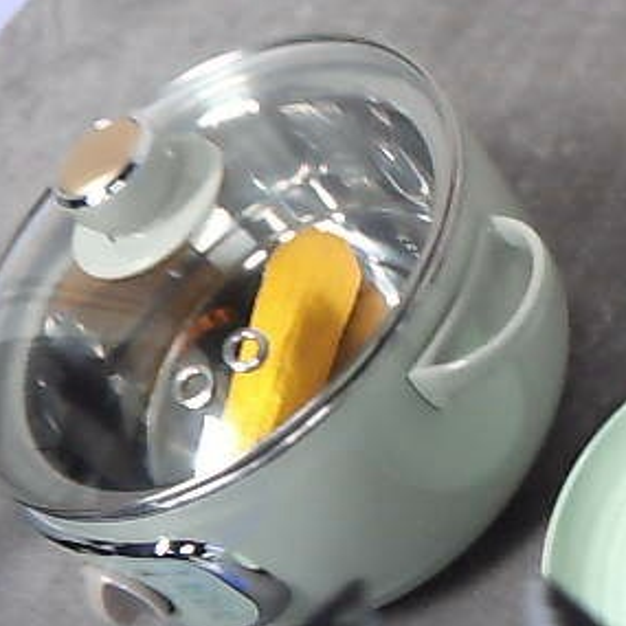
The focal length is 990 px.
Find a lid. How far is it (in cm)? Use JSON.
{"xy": [231, 238], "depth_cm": 50.2}
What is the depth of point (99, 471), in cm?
44.7
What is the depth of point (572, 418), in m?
0.461
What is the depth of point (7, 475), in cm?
40.6
